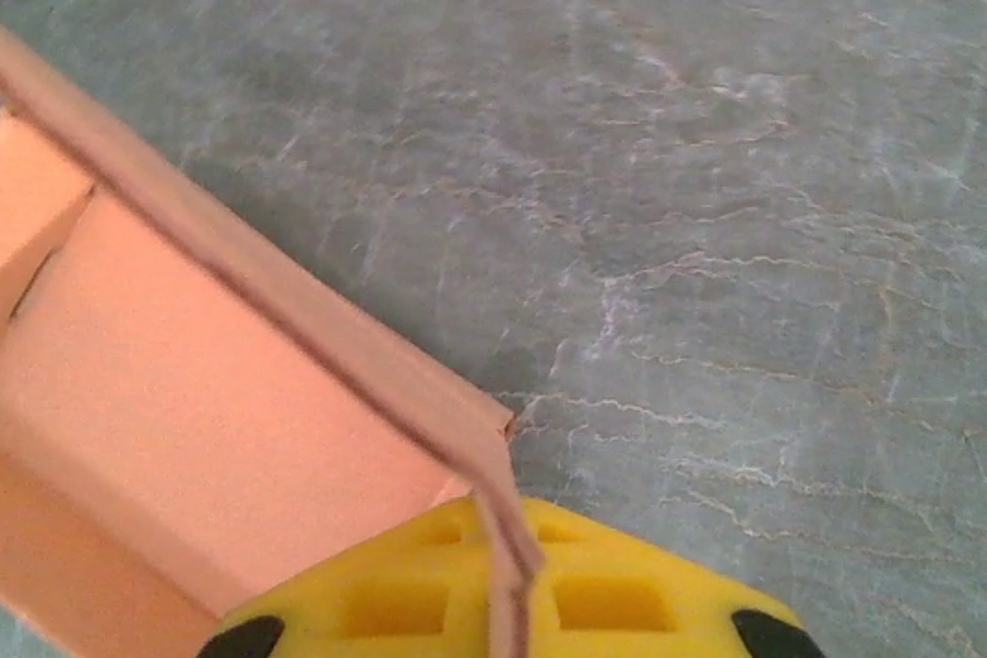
how far left or right do the fingers have to go to be in line with the box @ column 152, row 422
Use inches.

left: 4.1 in

What is the depth gap between the gripper fingertips and the box, along the approach direction only? Use inches.

4.1 in

